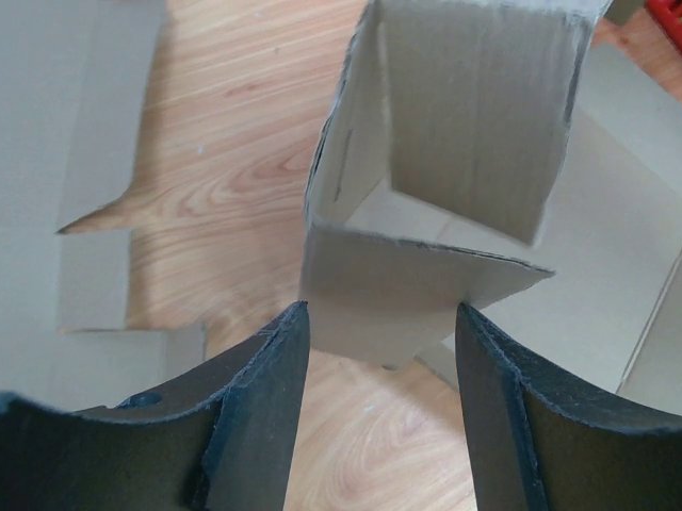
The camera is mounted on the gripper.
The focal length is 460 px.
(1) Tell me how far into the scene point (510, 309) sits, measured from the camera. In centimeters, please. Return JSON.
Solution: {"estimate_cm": 33.0}
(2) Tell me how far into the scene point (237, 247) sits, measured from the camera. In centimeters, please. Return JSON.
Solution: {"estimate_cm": 31.4}
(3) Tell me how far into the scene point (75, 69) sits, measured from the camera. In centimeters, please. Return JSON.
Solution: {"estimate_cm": 32.8}
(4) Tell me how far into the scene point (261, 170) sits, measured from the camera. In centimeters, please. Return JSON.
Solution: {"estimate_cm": 33.2}
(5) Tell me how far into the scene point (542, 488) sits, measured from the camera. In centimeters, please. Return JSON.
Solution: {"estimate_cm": 6.5}
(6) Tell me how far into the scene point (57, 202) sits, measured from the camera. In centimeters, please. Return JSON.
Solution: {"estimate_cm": 30.0}
